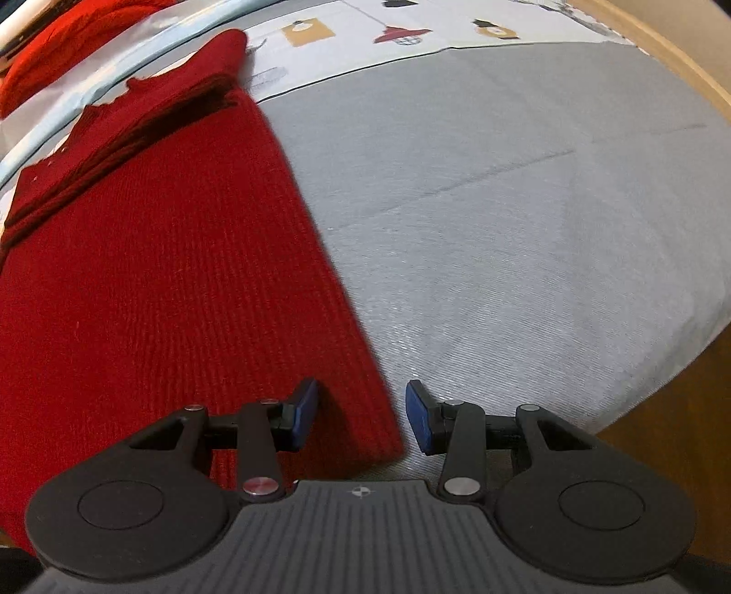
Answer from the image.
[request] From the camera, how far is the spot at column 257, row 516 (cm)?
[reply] Approximately 4.6 cm.
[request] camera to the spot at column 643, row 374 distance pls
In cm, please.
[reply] 14.4 cm or so.
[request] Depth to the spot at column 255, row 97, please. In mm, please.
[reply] That's 290 mm.
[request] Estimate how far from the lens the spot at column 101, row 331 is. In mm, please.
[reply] It's about 192 mm away.
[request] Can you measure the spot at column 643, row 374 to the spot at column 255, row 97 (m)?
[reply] roughly 0.399 m
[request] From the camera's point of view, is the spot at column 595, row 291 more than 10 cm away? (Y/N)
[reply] Y.
